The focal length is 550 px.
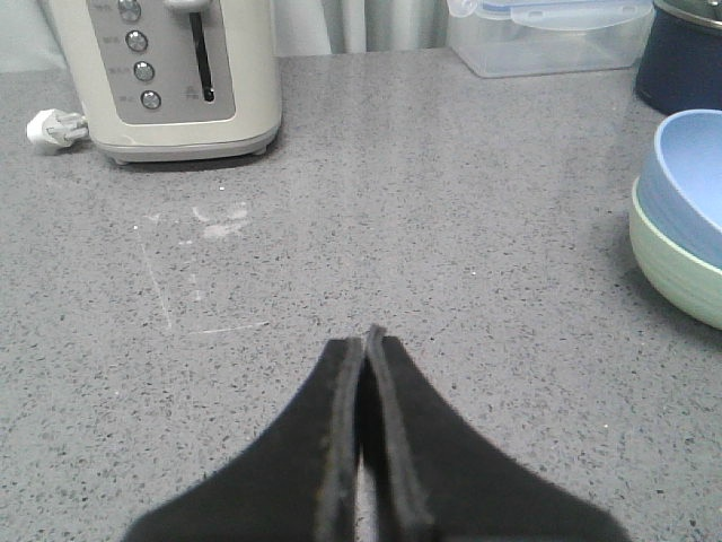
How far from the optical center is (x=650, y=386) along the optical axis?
280 mm

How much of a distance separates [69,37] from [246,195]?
0.155m

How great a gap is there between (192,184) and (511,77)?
0.364m

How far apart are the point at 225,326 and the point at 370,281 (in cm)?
9.0

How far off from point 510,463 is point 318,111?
492 mm

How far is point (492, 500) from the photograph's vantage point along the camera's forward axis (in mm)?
63

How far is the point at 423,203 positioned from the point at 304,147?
0.129 metres

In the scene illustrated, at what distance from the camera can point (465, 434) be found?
0.261 feet

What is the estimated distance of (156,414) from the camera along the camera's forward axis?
0.266 m

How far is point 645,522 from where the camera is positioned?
0.746 ft

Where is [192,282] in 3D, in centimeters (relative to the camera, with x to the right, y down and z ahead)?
(-10.4, 2.3, 34.0)

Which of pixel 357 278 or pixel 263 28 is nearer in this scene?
pixel 357 278

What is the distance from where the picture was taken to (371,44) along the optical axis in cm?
67.9

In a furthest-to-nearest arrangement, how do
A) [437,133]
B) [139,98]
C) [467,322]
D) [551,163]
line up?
[437,133] → [551,163] → [139,98] → [467,322]

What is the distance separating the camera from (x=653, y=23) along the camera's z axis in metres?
0.518

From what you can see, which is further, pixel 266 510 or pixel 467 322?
pixel 467 322

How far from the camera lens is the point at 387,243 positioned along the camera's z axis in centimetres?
37.1

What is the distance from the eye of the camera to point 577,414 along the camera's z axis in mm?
267

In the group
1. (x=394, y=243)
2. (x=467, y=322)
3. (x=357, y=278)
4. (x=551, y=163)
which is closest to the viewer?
(x=467, y=322)

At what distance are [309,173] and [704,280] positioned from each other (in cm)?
28.0

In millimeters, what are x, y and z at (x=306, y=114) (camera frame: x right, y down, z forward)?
(-53, -125, 529)

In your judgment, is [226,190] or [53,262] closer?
[53,262]

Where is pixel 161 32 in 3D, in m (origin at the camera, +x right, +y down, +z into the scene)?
(-0.133, -0.142, 0.370)
